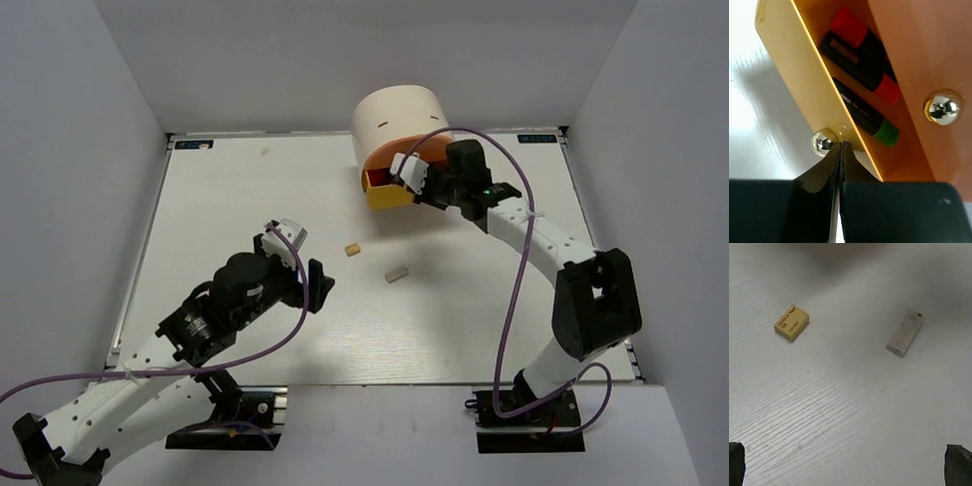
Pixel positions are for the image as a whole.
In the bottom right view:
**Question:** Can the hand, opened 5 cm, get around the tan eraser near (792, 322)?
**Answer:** yes

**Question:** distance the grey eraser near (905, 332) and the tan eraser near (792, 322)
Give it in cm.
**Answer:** about 12.1 cm

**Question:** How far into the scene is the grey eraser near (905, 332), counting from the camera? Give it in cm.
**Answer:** about 39.1 cm

